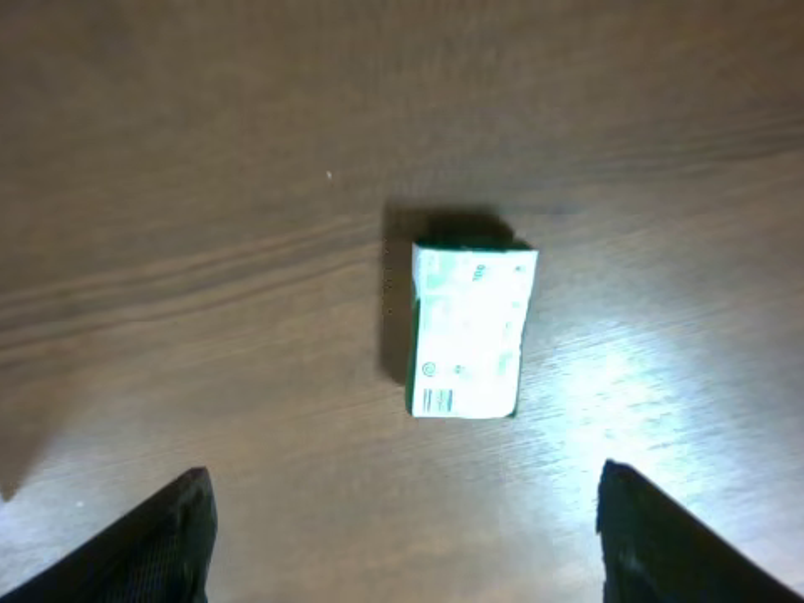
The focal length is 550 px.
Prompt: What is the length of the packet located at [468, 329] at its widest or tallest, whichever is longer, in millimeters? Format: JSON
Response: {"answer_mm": 85}

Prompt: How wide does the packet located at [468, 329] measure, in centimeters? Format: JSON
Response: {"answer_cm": 5}

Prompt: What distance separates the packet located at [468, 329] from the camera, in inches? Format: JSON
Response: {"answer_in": 10}

